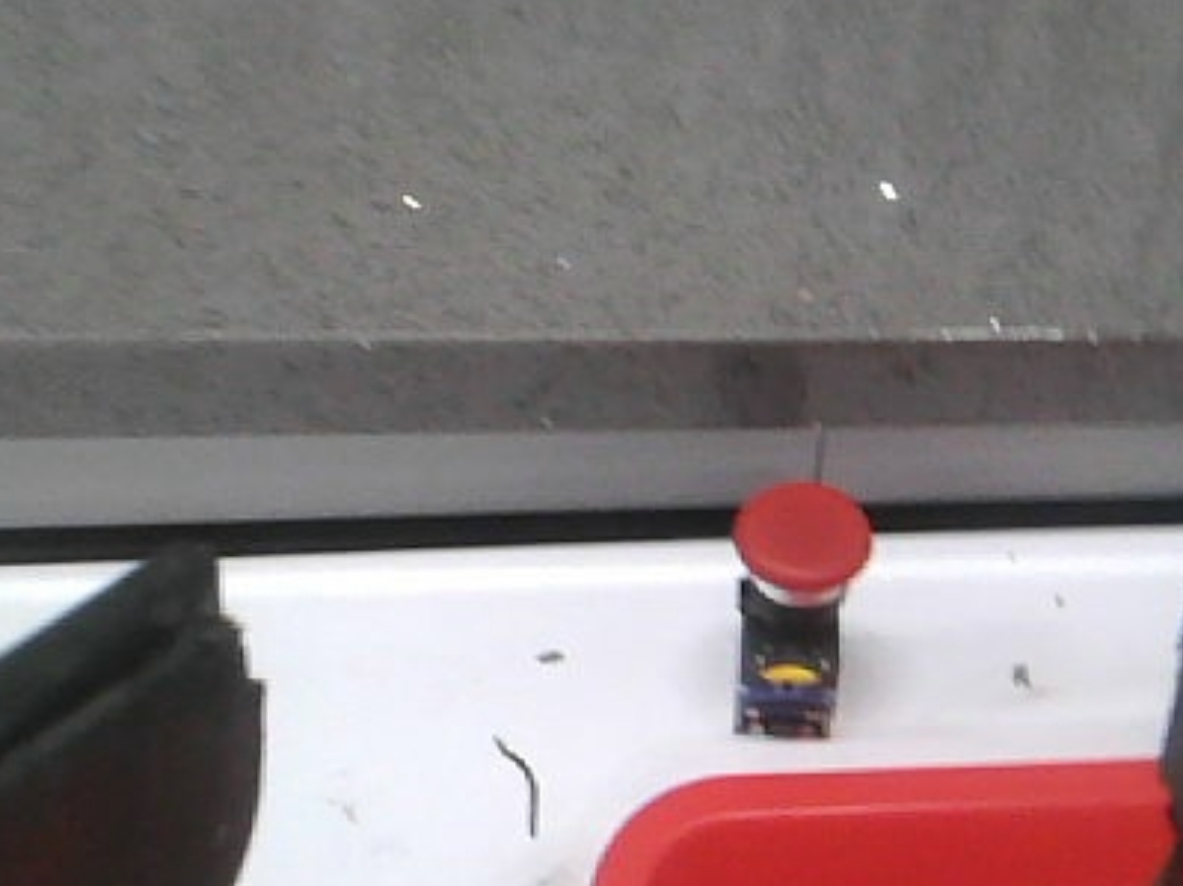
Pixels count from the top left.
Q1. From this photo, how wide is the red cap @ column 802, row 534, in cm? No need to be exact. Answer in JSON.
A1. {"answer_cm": 4}

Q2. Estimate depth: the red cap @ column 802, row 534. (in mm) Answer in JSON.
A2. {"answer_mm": 401}

